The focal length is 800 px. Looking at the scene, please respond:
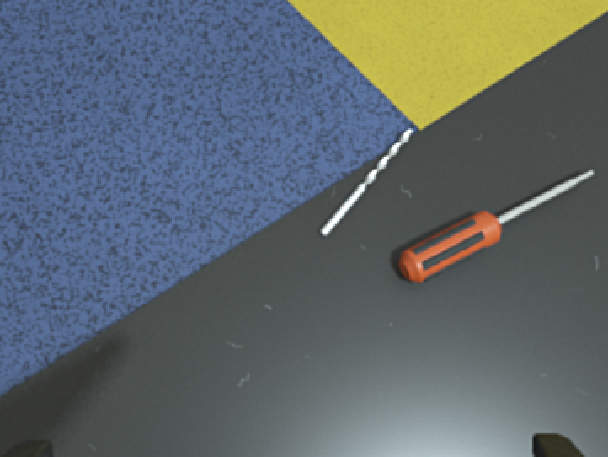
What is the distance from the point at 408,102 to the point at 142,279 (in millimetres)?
988

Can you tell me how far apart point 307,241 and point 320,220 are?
0.011 m

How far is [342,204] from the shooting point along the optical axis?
325 millimetres

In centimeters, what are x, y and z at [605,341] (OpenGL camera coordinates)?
(12.4, -4.6, -32.2)

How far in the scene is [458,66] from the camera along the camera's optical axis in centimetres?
127.8

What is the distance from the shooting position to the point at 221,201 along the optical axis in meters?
0.325

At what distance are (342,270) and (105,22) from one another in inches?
5.63

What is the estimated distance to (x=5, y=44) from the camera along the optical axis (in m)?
0.334

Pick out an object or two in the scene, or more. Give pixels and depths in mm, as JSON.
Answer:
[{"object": "screwdriver", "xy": [467, 238], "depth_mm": 313}]

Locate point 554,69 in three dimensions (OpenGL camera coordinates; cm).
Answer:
(11.2, 7.1, -35.6)

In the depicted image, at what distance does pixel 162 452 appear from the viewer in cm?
29.2

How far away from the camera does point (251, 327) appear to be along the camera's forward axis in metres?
0.309

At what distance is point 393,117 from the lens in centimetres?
34.4

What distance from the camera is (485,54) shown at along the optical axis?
4.231ft
